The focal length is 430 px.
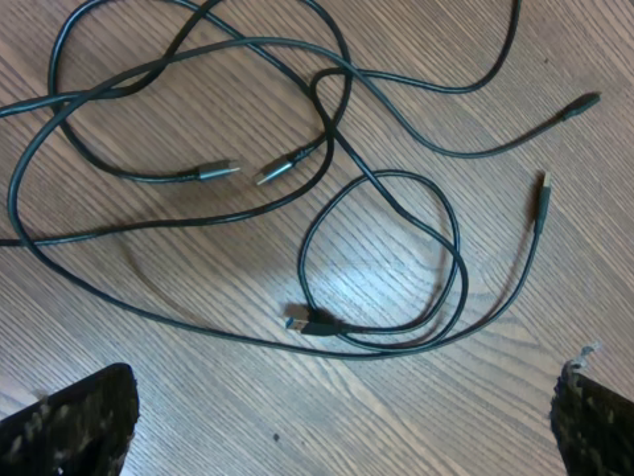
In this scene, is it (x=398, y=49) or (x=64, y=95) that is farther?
(x=398, y=49)

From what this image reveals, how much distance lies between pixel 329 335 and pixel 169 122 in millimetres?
191

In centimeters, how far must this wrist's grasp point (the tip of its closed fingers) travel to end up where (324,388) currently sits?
24.9

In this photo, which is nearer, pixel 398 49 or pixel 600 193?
pixel 398 49

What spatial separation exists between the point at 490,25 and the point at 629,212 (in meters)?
0.196

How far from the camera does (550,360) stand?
34.6 cm

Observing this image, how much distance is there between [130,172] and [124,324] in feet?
0.352

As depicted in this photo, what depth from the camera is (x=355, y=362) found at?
1.085 feet

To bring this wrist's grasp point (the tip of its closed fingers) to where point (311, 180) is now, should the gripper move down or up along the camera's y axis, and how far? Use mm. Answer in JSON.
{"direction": "up", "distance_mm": 76}

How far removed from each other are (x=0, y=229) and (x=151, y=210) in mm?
97

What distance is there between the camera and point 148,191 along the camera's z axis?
31.0cm

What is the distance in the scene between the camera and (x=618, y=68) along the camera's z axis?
337mm

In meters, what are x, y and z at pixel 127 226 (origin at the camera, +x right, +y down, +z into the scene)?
(-0.131, -0.008, 0.309)

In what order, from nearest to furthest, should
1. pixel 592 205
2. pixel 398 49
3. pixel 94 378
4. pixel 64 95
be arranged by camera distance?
pixel 94 378, pixel 64 95, pixel 398 49, pixel 592 205

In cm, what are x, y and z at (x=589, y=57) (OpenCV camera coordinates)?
(22.5, -14.9, 33.4)

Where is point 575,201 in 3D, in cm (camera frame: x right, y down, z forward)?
(21.5, -3.0, 34.0)

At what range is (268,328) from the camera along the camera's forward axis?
32.3 centimetres

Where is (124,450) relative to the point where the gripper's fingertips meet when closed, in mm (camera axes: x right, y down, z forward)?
(-48, 12, 1)

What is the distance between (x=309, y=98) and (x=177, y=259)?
15.1 centimetres

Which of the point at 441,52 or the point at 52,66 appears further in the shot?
the point at 441,52

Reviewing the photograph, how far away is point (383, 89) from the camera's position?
321 mm

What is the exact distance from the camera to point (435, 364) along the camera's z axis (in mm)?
337

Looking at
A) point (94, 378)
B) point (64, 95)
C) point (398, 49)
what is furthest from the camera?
point (398, 49)

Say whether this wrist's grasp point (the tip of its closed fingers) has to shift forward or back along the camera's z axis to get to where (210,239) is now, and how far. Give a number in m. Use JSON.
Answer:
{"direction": "forward", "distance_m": 0.221}

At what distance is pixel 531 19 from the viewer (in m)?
0.328

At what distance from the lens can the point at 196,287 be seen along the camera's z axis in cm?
31.7

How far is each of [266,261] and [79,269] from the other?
0.128 meters
